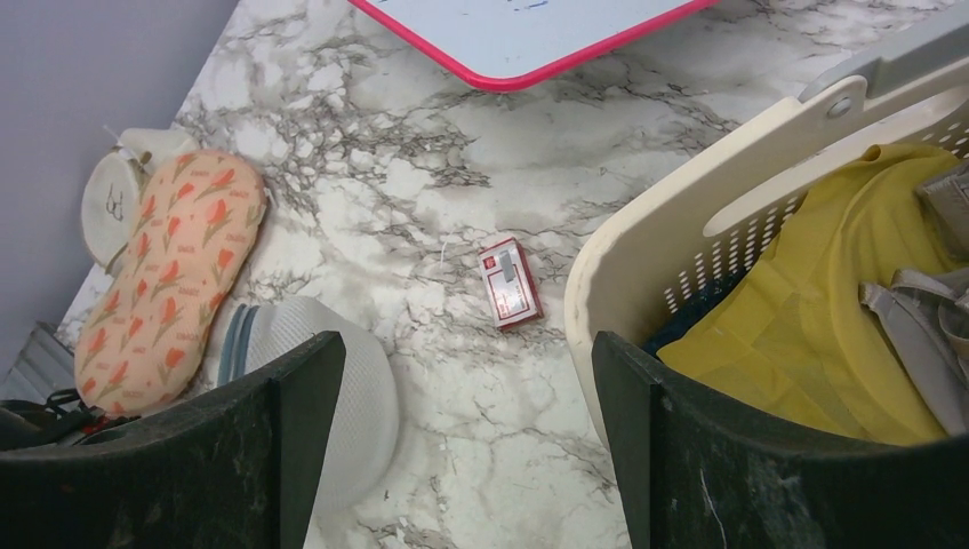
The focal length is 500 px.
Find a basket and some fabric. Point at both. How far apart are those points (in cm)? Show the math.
Basket: pixel (691, 233), depth ≈ 22.3 cm
Fabric: pixel (143, 340), depth ≈ 52.9 cm
Difference across the image ≈ 47.2 cm
Depth difference = 52.9 − 22.3 = 30.6 cm
Straight-line distance = √(difference across the image² + depth difference²) = √(47.2² + 30.6²) = 56.3 cm
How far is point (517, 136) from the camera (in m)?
0.465
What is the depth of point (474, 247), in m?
0.448
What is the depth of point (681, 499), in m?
0.083
